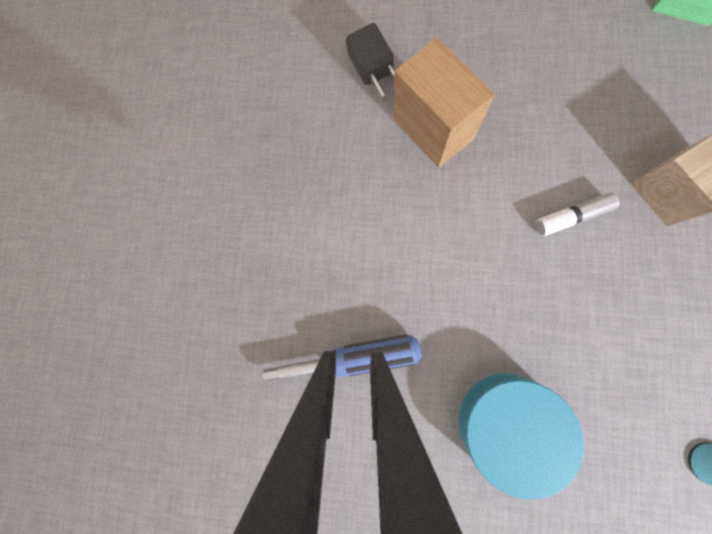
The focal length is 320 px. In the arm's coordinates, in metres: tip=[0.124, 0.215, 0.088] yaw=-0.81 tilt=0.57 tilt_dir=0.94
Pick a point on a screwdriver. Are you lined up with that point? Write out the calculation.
Screwdriver: at (356, 358)
Going straight down, the gripper lands at: (370, 338)
Gap right in the image ~ -0.006 m
Gap up in the image ~ -0.009 m
Image right, in the arm's axes = (cos(yaw), sin(yaw)) = (cos(-0.81), sin(-0.81)) = (0.689, -0.724)
Image up, in the arm's axes = (-sin(yaw), cos(yaw)) = (0.724, 0.689)
Move = gap right * image right + gap up * image up = -0.006 * (0.689, -0.724) + (-0.009) * (0.724, 0.689) = (-0.011, -0.002) m
Target = tip + move = (0.124, 0.215) + (-0.011, -0.002) = (0.113, 0.213) m
Distance to move = sqrt((-0.011)**2 + (-0.002)**2) = 0.011 m
Lined up (within 0.02 m)? 0.011 < 0.02, so yes
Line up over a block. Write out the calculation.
Block: at (439, 101)
Going straight down, the gripper lands at: (370, 338)
Gap right in the image ~ 0.036 m
Gap up in the image ~ 0.126 m
Image right, in the arm's axes = (cos(yaw), sin(yaw)) = (cos(-0.81), sin(-0.81)) = (0.689, -0.724)
Image up, in the arm's axes = (-sin(yaw), cos(yaw)) = (0.724, 0.689)
Move = gap right * image right + gap up * image up = 0.036 * (0.689, -0.724) + 0.126 * (0.724, 0.689) = (0.116, 0.061) m
Target = tip + move = (0.124, 0.215) + (0.116, 0.061) = (0.240, 0.276) m
Distance to move = sqrt(0.116**2 + 0.061**2) = 0.131 m
Already lined up (within 0.02 m)? 0.131 >= 0.02, so no
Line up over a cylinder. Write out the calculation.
Cylinder: at (521, 436)
Going straight down, the gripper lands at: (370, 338)
Gap right in the image ~ 0.079 m
Gap up in the image ~ -0.043 m
Image right, in the arm's axes = (cos(yaw), sin(yaw)) = (cos(-0.81), sin(-0.81)) = (0.689, -0.724)
Image up, in the arm's axes = (-sin(yaw), cos(yaw)) = (0.724, 0.689)
Move = gap right * image right + gap up * image up = 0.079 * (0.689, -0.724) + (-0.043) * (0.724, 0.689) = (0.023, -0.087) m
Target = tip + move = (0.124, 0.215) + (0.023, -0.087) = (0.147, 0.128) m
Distance to move = sqrt(0.023**2 + (-0.087)**2) = 0.090 m
Already lined up (within 0.02 m)? 0.090 >= 0.02, so no
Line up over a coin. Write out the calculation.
Coin: at (701, 462)
Going straight down, the gripper lands at: (370, 338)
Gap right in the image ~ 0.175 m
Gap up in the image ~ -0.056 m
Image right, in the arm's axes = (cos(yaw), sin(yaw)) = (cos(-0.81), sin(-0.81)) = (0.689, -0.724)
Image up, in the arm's axes = (-sin(yaw), cos(yaw)) = (0.724, 0.689)
Move = gap right * image right + gap up * image up = 0.175 * (0.689, -0.724) + (-0.056) * (0.724, 0.689) = (0.080, -0.165) m
Target = tip + move = (0.124, 0.215) + (0.080, -0.165) = (0.204, 0.050) m
Distance to move = sqrt(0.080**2 + (-0.165)**2) = 0.183 m
Already lined up (within 0.02 m)? 0.183 >= 0.02, so no
